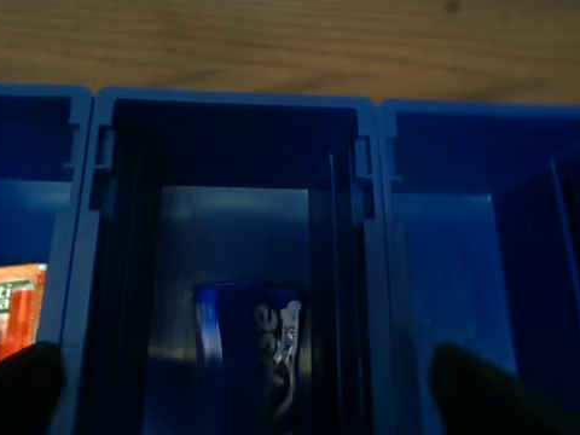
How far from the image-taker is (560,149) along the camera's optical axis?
0.177 meters

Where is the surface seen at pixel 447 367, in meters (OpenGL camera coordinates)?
(0.037, -0.035, -0.096)

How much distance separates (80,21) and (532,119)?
25.0 cm

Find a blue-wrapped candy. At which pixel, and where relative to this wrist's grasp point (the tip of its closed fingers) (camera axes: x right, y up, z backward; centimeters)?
[256,344], offset (-0.5, -2.3, -7.0)

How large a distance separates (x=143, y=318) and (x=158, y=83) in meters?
0.138

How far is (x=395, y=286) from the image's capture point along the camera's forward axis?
12.9cm

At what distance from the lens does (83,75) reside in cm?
22.6

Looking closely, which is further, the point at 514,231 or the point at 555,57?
the point at 555,57

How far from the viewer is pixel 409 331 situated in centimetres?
12.5

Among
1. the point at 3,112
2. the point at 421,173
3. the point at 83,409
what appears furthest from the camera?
the point at 421,173

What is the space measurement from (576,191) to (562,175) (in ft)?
0.036

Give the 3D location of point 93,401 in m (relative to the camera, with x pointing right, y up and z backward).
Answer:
(-0.061, -0.058, -0.117)

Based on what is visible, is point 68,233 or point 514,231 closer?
point 68,233

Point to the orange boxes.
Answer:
(1, 301)

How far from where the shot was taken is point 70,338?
4.32 inches

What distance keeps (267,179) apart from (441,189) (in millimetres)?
94

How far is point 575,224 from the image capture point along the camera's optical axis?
0.176 m

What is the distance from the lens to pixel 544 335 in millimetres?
188

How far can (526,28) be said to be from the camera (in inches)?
10.83
